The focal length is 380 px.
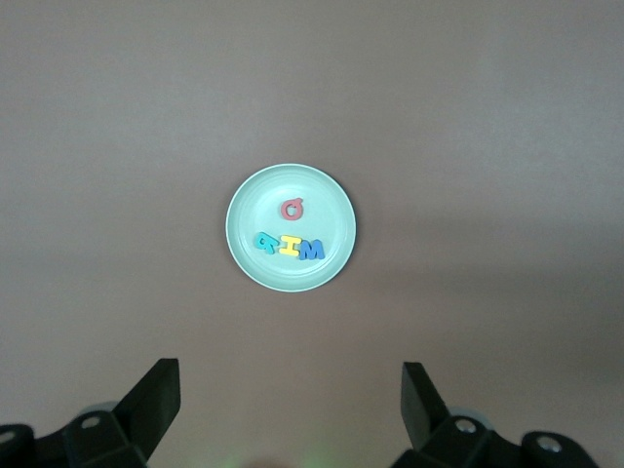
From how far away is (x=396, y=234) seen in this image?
1.973ft

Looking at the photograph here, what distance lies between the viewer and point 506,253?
1.982 ft

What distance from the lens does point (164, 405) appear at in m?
0.14

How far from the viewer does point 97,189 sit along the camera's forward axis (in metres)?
0.60

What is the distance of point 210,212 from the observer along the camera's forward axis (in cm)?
60.1

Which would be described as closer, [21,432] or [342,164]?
[21,432]

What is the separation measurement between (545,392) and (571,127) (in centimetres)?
44.3

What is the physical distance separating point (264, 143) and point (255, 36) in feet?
0.51

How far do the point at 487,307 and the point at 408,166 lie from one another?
0.27 m

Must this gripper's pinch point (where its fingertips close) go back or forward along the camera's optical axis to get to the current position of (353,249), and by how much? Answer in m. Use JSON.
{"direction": "forward", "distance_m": 0.442}

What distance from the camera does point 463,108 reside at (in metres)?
0.56

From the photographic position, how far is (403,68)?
21.89 inches

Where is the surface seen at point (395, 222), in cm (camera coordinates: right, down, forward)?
(12.7, -2.4, 59.8)

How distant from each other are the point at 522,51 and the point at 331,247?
40.4cm

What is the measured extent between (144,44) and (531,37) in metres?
0.57

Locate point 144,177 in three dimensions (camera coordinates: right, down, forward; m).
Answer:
(-0.268, -0.095, 0.593)

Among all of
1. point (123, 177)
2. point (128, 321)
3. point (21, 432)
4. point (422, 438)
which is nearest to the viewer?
point (21, 432)

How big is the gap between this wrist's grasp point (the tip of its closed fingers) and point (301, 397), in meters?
0.54

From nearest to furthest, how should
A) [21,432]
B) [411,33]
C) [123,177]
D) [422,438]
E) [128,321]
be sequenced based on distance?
[21,432]
[422,438]
[411,33]
[123,177]
[128,321]

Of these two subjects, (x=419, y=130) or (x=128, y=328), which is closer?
(x=419, y=130)

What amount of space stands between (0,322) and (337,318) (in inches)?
22.69

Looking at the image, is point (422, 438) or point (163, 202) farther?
point (163, 202)

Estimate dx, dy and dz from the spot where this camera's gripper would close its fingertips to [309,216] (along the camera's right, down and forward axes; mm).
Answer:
(2, -96, 431)

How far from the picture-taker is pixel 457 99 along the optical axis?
1.846ft

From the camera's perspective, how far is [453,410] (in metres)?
0.66

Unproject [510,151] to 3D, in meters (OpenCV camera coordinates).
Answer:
(0.299, -0.133, 0.575)

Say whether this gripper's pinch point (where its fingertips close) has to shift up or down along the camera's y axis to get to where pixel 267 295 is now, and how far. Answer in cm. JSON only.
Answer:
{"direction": "down", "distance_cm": 3.3}
